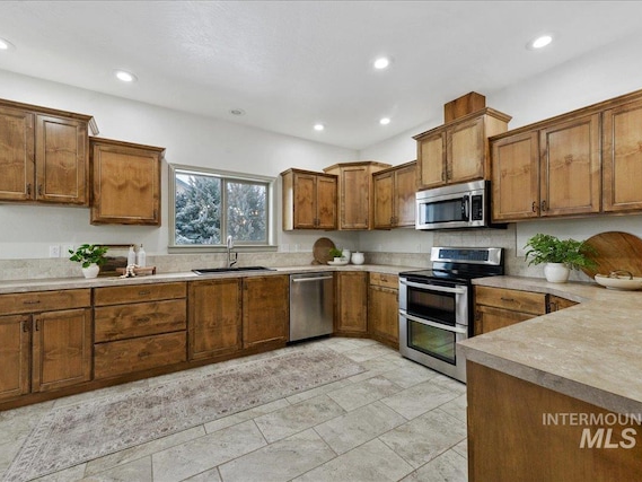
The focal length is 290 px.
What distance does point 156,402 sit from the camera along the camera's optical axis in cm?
239

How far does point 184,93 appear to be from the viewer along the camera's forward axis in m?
3.20

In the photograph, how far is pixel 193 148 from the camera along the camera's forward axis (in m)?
3.72

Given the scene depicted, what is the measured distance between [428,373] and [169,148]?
3866 mm

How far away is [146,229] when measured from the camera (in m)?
3.38

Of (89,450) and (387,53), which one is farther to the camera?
(387,53)

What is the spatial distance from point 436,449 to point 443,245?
2374 mm

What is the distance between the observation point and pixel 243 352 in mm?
3355

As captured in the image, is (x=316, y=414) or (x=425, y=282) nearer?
(x=316, y=414)

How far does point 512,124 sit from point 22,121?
15.3 feet

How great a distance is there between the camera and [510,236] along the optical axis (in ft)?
9.98

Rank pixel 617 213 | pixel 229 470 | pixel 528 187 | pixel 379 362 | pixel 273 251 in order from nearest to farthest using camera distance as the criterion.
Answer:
pixel 229 470 < pixel 617 213 < pixel 528 187 < pixel 379 362 < pixel 273 251

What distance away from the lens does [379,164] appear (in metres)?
4.41

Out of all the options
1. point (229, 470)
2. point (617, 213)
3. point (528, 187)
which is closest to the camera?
point (229, 470)

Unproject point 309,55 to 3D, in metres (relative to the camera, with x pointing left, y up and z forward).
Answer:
(0.10, 1.63, 2.58)

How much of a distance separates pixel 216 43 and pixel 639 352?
3.07 metres

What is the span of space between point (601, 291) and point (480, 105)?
217 centimetres

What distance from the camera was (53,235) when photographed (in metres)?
2.91

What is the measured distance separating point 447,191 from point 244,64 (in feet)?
7.84

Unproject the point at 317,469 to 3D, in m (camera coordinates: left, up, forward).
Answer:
(0.02, -1.32, 1.69)

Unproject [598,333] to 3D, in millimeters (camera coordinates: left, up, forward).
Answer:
(-1026, -342, 1081)

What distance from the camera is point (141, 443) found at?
6.26 ft

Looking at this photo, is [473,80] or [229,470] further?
[473,80]
